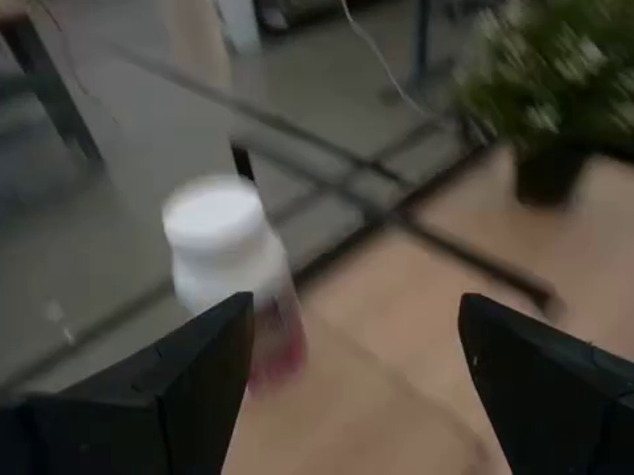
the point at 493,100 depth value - 393 mm
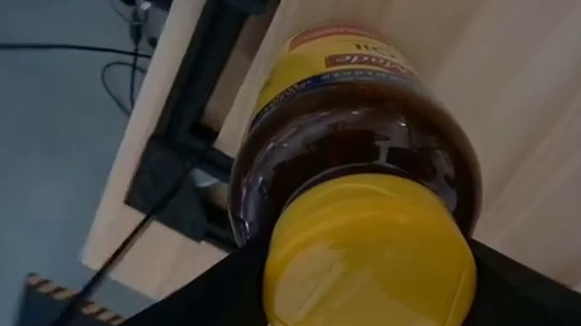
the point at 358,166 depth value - 95 mm
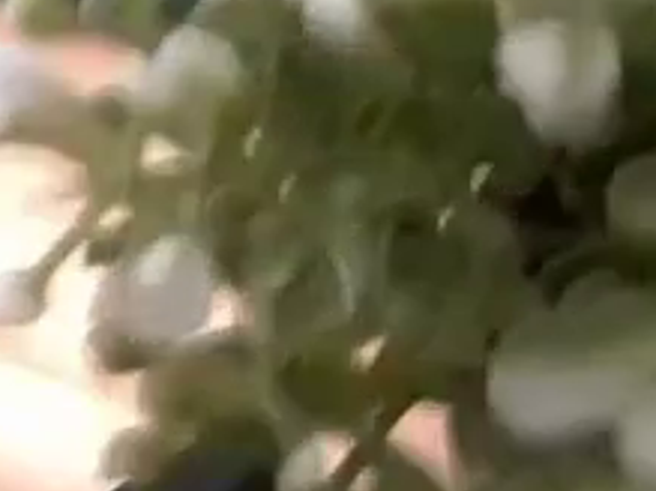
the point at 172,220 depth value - 77 mm
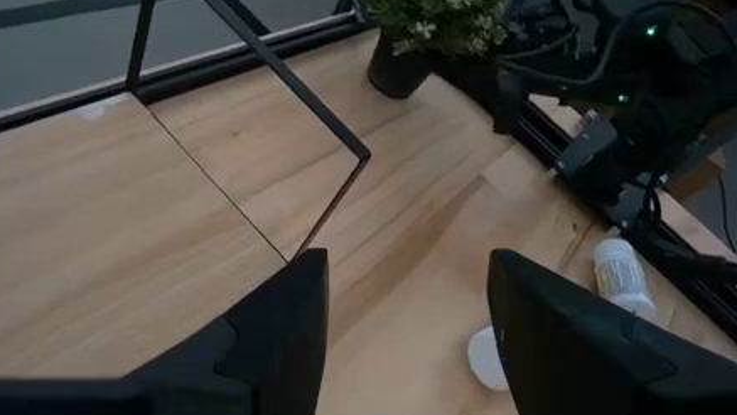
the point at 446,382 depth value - 468 mm
